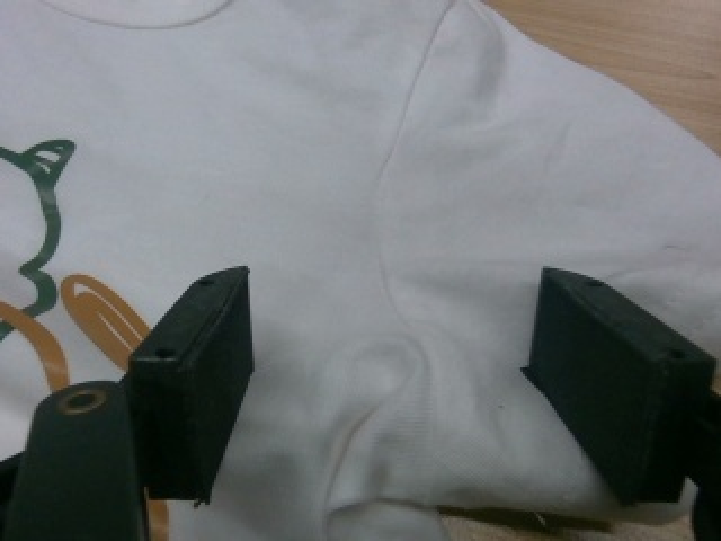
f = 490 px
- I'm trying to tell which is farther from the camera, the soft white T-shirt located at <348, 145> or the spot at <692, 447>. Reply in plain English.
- Of the soft white T-shirt located at <348, 145> and the spot at <692, 447>, the one sitting further away is the soft white T-shirt located at <348, 145>.
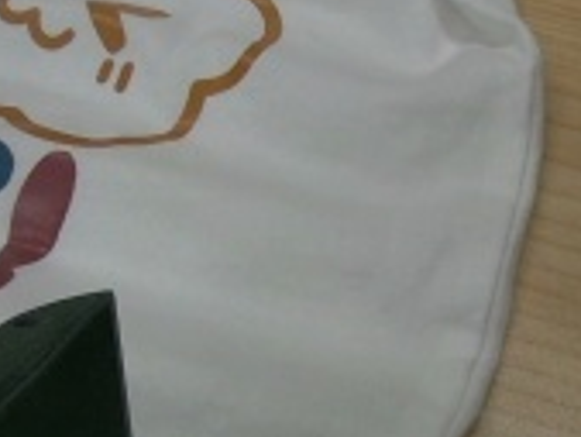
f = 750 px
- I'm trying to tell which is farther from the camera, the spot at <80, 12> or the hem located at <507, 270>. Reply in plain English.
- Of the spot at <80, 12> and the hem located at <507, 270>, the one sitting further away is the spot at <80, 12>.
